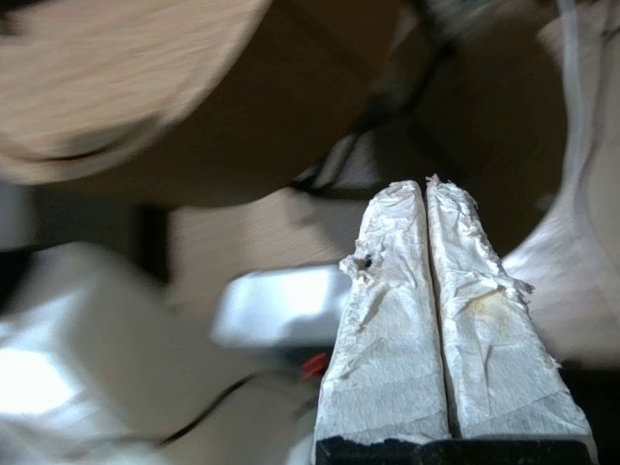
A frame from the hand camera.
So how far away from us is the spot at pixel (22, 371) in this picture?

29.3 centimetres

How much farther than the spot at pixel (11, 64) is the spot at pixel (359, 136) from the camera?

52.8 centimetres

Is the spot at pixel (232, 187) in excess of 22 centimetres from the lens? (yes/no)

yes

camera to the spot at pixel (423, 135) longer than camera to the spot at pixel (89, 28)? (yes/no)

yes

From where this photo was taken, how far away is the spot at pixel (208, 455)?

34.8 centimetres

